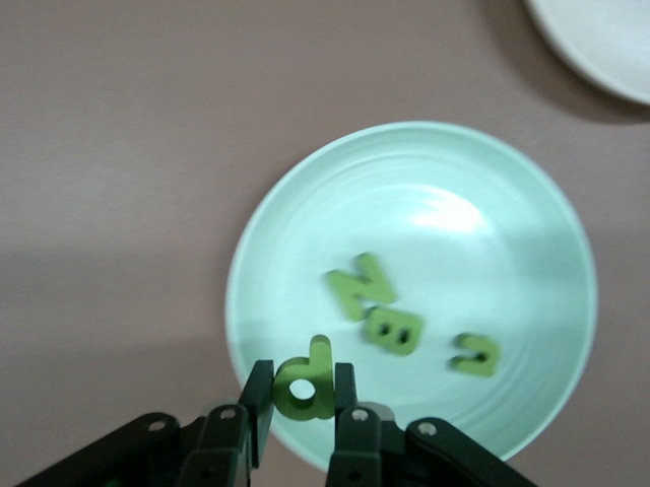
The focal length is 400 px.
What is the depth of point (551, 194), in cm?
20.9
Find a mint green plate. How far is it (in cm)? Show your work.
Location: (479, 244)
Endpoints: (249, 224), (594, 325)
Span in pixels = sqrt((594 - 249)^2 + (325 - 224)^2) = 359 px
True span ≈ 19.4 cm
Depth = focal length * true span / span in pixels = 400 * 19.4 / 359 = 21.6 cm
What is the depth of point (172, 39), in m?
0.219
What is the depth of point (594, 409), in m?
0.246
